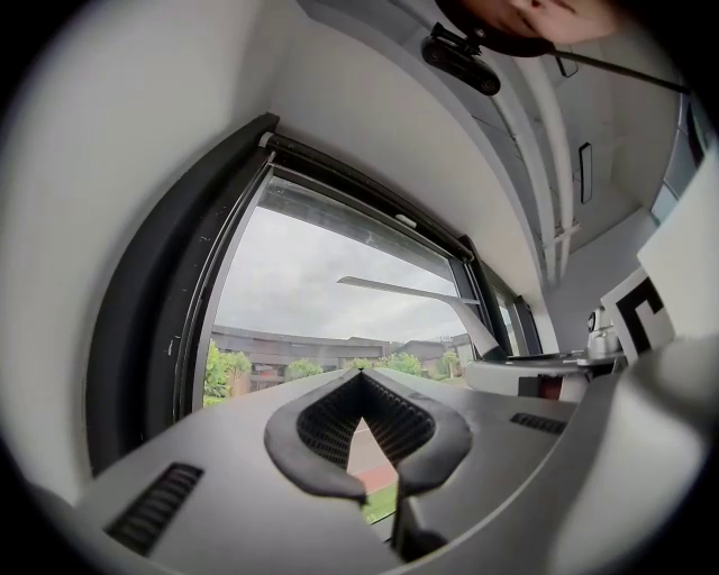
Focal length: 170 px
Depth reading at pixel column 218, row 270?
a: 8.9 cm
b: 17.5 cm
b
Find the depth of pixel column 376, row 139.
a: 10.9 cm
b: 20.3 cm
c: 37.7 cm
d: 70.0 cm
c
What's farther from the viewpoint: pixel column 284, row 392 or pixel column 460, row 167?
a: pixel column 284, row 392
b: pixel column 460, row 167
b
How far away from the viewer does pixel column 501, row 203 sit?
a: 8.3 cm
b: 29.1 cm
c: 54.5 cm
d: 15.6 cm
c
Estimate how far from the lens pixel column 355, row 147 is.
a: 22.8 cm
b: 68.7 cm
c: 39.6 cm
d: 13.2 cm
c
If I'm looking through this camera, how far away is pixel column 247, row 204?
a: 10.7 cm
b: 23.4 cm
b
